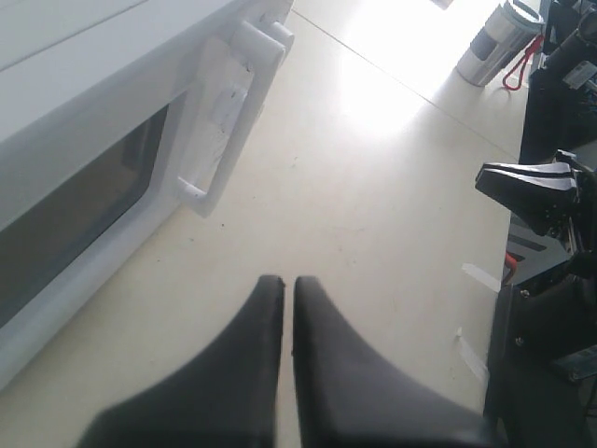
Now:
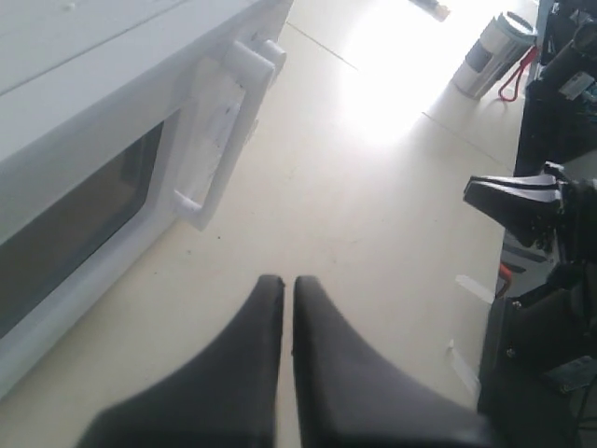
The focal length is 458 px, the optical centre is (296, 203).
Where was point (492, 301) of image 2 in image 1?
[498, 289]
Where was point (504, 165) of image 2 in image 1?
[509, 153]
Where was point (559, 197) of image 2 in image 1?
[575, 185]
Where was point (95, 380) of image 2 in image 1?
[100, 370]
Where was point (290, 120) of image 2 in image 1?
[293, 108]
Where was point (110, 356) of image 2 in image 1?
[114, 345]
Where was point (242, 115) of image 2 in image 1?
[250, 97]
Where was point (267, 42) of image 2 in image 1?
[274, 24]
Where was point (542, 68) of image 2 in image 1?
[546, 57]
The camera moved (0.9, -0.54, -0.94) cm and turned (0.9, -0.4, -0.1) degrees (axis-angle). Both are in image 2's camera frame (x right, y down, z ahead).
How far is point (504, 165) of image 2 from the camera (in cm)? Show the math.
In image 1: (509, 153)
Lens distortion: small
Corrected for the turn = (509, 153) rotated by (-0.9, 0.4, 0.1) degrees = (513, 160)
Disparity in x = 513 - 504 = 9 px, too small to triangulate
Depth by eye ≈ 78.5 cm
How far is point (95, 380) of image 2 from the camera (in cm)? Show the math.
In image 1: (100, 370)
Lens distortion: small
Corrected for the turn = (100, 370) rotated by (-0.9, 0.4, 0.1) degrees = (102, 377)
Disparity in x = 102 - 95 = 7 px, too small to triangulate
Depth by eye ≈ 37.2 cm
